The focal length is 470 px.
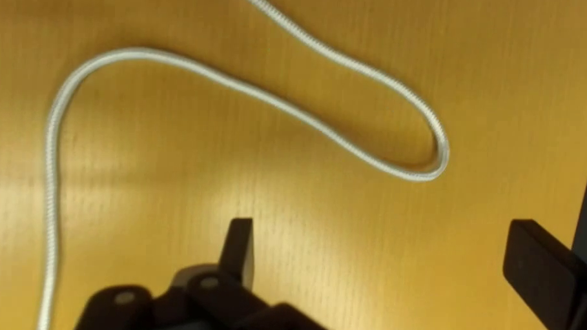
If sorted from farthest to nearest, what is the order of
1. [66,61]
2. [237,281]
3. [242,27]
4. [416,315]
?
[416,315], [242,27], [66,61], [237,281]

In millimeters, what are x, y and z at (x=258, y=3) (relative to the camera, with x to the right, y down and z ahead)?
(-20, -92, 271)

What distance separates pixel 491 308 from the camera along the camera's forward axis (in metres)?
0.34

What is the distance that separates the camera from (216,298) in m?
0.11

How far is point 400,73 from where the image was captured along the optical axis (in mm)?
302

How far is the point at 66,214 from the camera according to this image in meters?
0.26

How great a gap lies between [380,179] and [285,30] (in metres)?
0.11

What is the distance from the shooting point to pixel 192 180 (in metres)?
0.28

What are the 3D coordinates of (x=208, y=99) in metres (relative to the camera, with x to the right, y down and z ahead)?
(-0.049, -0.038, 0.272)

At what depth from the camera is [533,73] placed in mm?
329

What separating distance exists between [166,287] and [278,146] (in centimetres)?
10.7

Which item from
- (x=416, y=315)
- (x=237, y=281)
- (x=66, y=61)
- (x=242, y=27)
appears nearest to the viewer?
(x=237, y=281)

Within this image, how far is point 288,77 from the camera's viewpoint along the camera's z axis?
28.3 cm

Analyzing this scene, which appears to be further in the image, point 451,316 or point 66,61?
point 451,316

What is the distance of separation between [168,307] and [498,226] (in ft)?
0.93

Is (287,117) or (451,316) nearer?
(287,117)

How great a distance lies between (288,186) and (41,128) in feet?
0.46

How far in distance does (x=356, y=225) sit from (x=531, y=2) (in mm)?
192

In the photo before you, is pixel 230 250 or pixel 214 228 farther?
pixel 214 228

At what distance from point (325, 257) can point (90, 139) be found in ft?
0.52

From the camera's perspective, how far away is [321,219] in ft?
0.99

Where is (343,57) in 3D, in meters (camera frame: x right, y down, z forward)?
(0.030, -0.065, 0.288)

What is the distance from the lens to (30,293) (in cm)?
25.9
